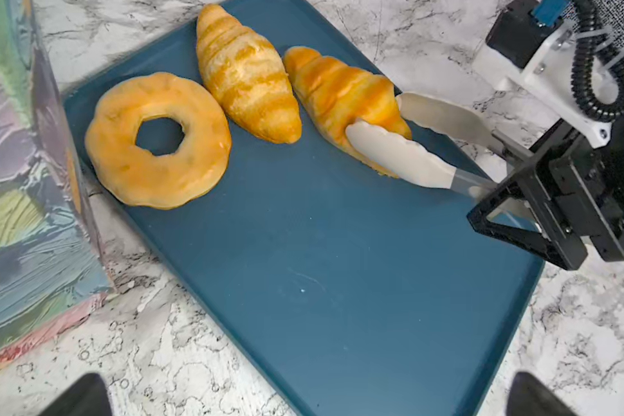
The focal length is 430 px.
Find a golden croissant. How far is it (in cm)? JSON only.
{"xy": [244, 78], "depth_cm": 34.9}
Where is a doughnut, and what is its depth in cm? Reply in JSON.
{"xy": [150, 180], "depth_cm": 30.6}
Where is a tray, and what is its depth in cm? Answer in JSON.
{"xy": [343, 274], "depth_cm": 34.2}
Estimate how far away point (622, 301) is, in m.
0.42
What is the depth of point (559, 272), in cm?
41.3
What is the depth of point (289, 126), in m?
0.36
